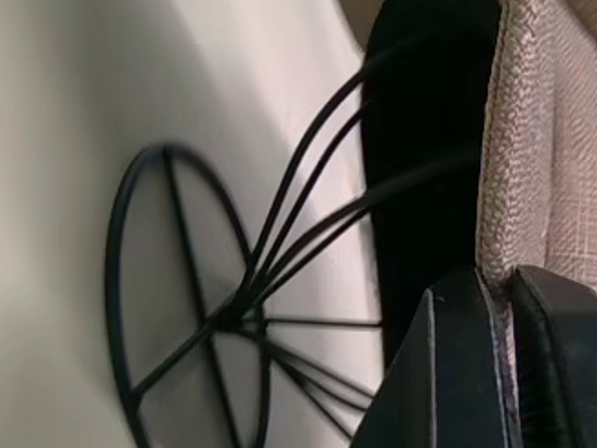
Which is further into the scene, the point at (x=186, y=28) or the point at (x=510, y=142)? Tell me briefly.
It's the point at (x=186, y=28).
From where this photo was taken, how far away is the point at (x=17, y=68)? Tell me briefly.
It's about 182 mm away.
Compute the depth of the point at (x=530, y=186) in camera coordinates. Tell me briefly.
90 mm, roughly.
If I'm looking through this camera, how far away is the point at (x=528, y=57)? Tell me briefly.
About 84 mm from the camera.
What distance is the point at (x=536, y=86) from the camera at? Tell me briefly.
86 mm, roughly.
